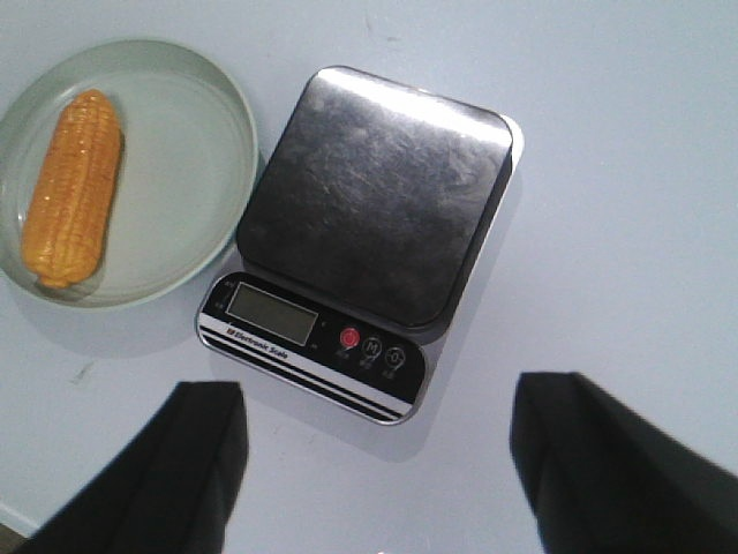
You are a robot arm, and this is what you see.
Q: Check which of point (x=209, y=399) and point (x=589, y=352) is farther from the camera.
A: Point (x=589, y=352) is more distant.
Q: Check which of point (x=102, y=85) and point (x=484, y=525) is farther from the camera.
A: Point (x=102, y=85) is more distant.
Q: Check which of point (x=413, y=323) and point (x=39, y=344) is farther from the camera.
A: Point (x=39, y=344) is more distant.
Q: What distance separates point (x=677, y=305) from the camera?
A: I'd estimate 34.0 cm.
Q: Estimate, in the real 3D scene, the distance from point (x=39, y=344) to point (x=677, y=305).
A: I'd say 40.7 cm.
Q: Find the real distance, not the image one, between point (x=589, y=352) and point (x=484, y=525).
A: Around 11.6 cm.
